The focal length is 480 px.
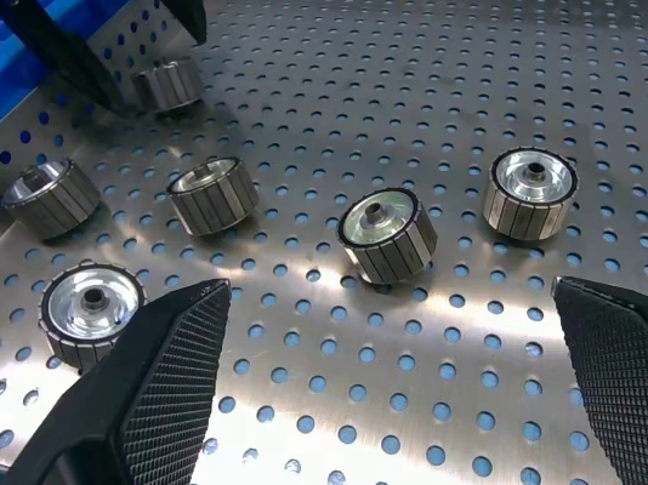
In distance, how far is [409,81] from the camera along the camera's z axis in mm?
313

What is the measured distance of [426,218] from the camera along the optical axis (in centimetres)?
20.4

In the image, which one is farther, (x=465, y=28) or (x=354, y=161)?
(x=465, y=28)

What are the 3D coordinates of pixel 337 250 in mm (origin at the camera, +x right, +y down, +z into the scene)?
(7, 4, 234)

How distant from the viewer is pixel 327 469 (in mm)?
172

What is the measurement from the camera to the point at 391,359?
196mm

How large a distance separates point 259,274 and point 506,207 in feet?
0.386

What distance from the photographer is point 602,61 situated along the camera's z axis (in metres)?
0.309

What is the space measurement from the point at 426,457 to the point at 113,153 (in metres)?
0.252

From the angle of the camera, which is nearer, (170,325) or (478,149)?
(170,325)

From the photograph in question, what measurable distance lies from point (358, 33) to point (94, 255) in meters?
0.243

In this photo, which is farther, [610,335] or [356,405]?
[356,405]

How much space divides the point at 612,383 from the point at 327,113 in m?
0.249

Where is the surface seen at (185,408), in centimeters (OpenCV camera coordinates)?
(-2.2, 2.6, 7.6)

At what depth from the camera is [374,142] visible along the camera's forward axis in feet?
0.919

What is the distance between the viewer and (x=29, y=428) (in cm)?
19.3

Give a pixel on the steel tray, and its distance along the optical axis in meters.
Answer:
[635,130], 0.266 meters

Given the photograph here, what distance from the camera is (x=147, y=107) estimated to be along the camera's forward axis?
0.311 metres
